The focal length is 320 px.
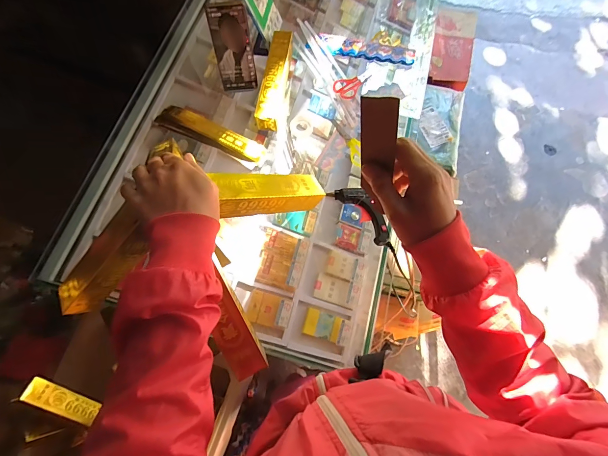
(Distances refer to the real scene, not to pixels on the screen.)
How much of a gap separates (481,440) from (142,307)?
26.6 centimetres

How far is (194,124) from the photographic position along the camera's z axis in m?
0.636

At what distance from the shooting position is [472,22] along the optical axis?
3.287 ft

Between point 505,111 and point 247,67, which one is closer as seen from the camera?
point 247,67

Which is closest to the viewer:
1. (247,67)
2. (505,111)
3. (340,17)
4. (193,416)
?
(193,416)

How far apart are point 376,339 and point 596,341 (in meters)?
0.844

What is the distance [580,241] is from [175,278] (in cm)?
163.4

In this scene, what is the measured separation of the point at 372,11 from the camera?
0.952 metres

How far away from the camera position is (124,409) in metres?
0.245

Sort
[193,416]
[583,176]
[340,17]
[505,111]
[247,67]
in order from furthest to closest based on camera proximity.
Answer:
[505,111] > [583,176] > [340,17] > [247,67] > [193,416]

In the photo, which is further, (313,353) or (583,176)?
(583,176)

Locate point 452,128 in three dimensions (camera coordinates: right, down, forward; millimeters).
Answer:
(416, -278, 888)

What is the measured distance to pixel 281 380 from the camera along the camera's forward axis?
1.190 m

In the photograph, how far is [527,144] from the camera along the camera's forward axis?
1.470 metres

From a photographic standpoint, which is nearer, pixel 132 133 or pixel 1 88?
pixel 132 133

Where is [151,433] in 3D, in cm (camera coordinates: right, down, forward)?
(-11.3, 15.2, 23.5)

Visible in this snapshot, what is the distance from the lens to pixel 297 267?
27.54 inches

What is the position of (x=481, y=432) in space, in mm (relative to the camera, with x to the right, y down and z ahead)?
(121, 140, 217)

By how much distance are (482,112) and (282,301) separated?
4.849 ft

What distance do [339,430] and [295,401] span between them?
0.587 feet

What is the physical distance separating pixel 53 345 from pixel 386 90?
90.0cm

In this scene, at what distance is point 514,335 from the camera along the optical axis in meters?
0.287

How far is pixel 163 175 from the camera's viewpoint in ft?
1.106
